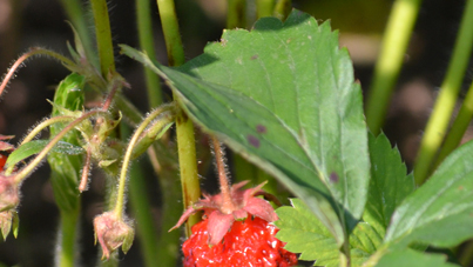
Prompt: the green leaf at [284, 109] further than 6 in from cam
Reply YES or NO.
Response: YES

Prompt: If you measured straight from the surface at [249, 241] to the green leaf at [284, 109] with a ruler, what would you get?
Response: About 1.1 in

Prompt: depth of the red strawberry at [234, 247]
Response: About 7.7 in

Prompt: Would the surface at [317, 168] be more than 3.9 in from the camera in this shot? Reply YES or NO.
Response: YES

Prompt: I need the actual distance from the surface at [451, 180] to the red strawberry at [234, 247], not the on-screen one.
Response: About 1.7 in

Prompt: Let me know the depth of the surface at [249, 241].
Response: About 7.7 in

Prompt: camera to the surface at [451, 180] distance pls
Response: About 7.1 in

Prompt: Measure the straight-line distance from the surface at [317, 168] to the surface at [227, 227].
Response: About 0.9 in

